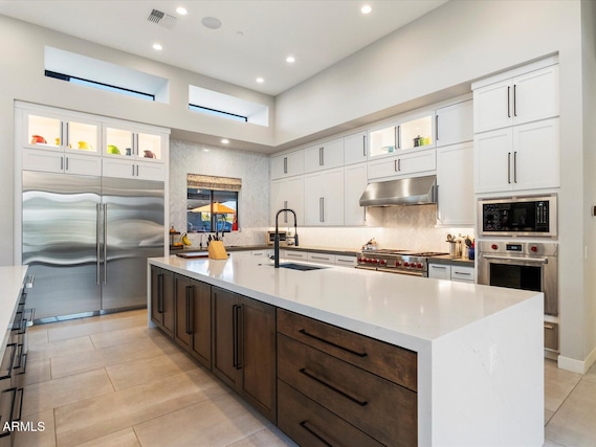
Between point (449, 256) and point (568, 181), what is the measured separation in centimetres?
146

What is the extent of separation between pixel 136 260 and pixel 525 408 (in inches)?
195

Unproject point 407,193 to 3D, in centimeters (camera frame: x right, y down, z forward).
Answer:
(141, -39, 442)

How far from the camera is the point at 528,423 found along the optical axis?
1684mm

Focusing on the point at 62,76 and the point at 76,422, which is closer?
the point at 76,422

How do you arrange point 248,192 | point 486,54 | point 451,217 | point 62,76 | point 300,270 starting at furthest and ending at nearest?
point 248,192, point 62,76, point 451,217, point 486,54, point 300,270

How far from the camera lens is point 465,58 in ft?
11.9

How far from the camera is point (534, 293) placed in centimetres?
182

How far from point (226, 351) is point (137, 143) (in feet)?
12.7

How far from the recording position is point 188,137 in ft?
19.5

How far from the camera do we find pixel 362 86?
4803mm

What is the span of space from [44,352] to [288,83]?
5.02m

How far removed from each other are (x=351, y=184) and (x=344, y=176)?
0.22 meters

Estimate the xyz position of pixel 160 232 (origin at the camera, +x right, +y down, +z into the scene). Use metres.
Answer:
(-2.08, 0.14, 5.32)

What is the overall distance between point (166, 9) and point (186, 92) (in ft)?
5.23

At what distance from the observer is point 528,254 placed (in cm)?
320

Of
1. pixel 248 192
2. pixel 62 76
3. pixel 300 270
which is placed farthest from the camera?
pixel 248 192

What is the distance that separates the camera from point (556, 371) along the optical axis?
9.60ft

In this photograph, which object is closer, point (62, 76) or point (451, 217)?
point (451, 217)

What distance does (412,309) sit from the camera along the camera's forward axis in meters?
1.53

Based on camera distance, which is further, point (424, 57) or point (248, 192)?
point (248, 192)

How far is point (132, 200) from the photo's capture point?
5.10m

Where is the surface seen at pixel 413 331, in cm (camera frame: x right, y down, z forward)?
(41, 38, 123)
